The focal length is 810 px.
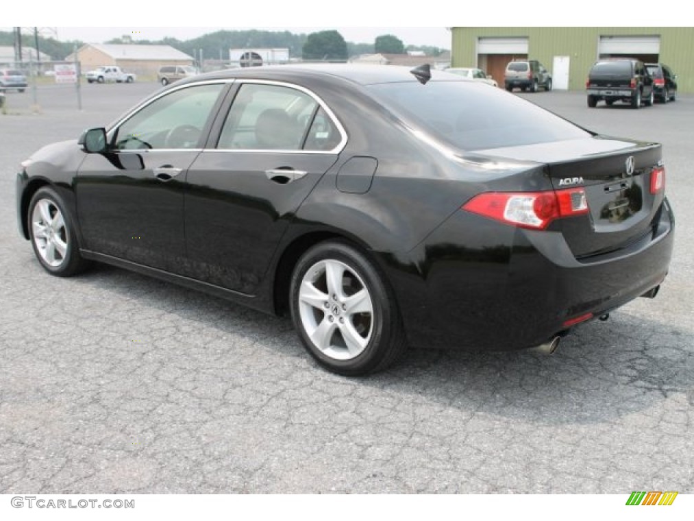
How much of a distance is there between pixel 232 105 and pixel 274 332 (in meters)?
1.39

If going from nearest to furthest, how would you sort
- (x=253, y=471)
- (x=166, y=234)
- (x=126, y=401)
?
(x=253, y=471) → (x=126, y=401) → (x=166, y=234)

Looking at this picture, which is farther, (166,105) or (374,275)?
(166,105)

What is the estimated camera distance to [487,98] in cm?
476

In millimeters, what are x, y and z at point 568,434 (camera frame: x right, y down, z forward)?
(980, 769, 3597)

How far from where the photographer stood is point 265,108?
4.68m

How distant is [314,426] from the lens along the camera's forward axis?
145 inches

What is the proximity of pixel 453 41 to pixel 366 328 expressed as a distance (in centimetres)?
5318

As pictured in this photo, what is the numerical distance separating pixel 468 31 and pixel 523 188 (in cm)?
5276

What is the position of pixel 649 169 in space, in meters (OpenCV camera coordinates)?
(1.58, -0.47, 4.25)

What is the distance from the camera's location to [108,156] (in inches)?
216

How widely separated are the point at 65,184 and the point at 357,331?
9.10 feet

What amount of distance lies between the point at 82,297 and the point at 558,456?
11.8ft

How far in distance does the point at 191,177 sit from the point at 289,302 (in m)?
0.99

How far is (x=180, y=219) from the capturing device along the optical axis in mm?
4925

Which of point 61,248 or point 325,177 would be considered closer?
point 325,177

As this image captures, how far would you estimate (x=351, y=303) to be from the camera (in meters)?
4.12

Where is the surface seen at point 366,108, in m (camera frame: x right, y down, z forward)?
(0.10, -0.79, 4.21)

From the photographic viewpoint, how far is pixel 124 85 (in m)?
62.9

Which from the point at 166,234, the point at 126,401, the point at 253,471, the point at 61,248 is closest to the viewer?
the point at 253,471

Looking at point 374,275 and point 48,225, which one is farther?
point 48,225

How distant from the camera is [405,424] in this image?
3703 mm

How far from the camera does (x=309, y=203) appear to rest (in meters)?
4.20
